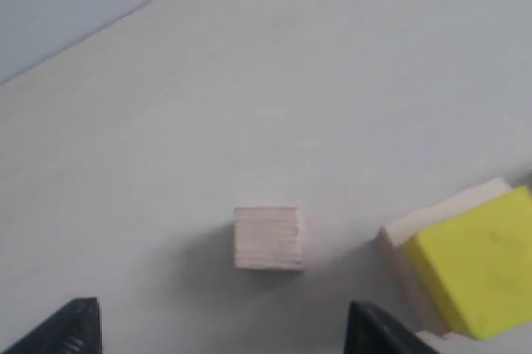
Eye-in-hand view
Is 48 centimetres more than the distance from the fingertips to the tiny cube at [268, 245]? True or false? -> True.
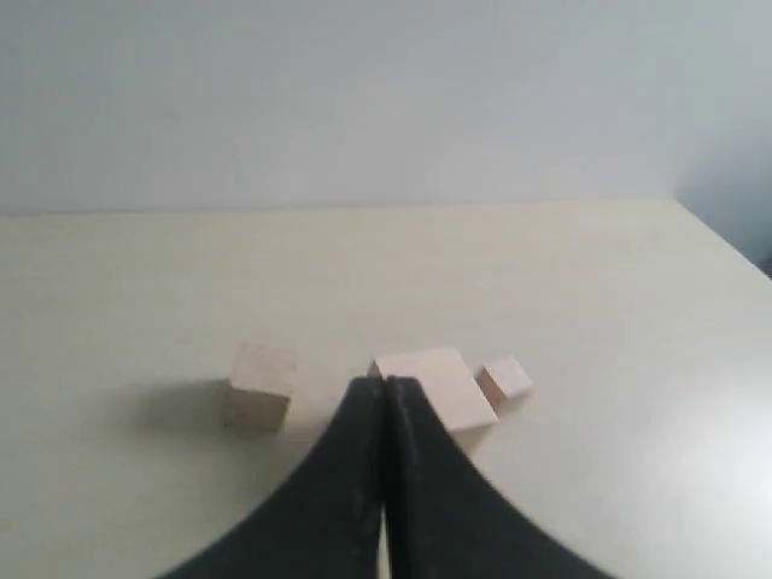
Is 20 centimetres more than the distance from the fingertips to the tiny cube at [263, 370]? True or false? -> False.
